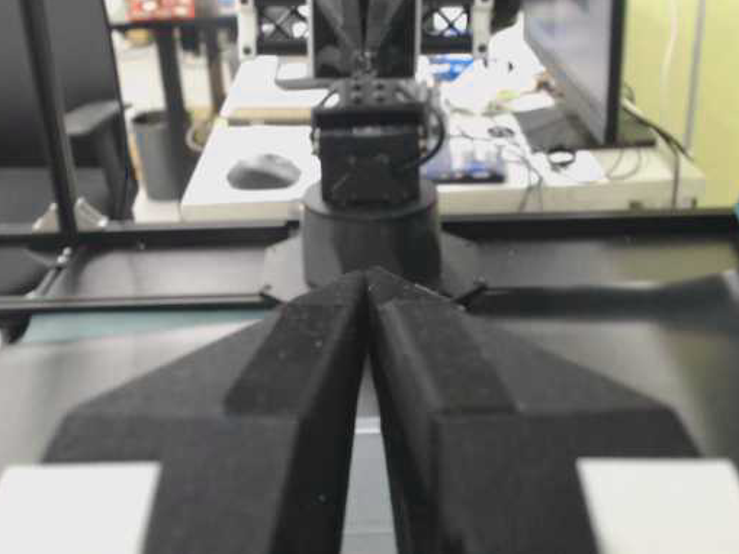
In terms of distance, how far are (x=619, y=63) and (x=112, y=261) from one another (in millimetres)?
576

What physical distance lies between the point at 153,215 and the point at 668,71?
1494 mm

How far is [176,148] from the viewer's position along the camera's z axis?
100.62 inches

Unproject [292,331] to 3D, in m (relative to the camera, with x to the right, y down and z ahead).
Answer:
(-0.009, 0.007, 0.116)

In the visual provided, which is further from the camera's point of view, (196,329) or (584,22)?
(584,22)

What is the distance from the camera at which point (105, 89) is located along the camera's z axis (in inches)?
64.37

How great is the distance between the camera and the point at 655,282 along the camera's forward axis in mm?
829

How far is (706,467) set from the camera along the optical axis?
77 millimetres

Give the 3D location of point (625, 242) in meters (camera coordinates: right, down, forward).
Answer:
(0.244, -0.033, 0.906)

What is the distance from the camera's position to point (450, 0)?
610 mm

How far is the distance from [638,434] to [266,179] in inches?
44.57

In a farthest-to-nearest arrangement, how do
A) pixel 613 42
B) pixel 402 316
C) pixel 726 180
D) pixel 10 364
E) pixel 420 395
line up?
1. pixel 726 180
2. pixel 613 42
3. pixel 10 364
4. pixel 402 316
5. pixel 420 395

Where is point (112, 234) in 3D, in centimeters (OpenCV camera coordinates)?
(-25.3, -4.2, 92.3)

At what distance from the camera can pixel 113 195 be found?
1.538 m

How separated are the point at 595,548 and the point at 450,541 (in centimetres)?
1.2

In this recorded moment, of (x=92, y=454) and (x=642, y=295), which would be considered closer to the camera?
(x=92, y=454)

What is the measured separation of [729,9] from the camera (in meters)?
2.277

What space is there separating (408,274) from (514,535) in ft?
2.298

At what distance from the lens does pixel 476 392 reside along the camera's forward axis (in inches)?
3.62

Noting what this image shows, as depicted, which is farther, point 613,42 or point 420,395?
point 613,42

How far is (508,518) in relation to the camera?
0.257 feet

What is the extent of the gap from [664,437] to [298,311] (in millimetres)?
58

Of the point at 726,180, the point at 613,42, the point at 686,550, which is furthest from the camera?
the point at 726,180
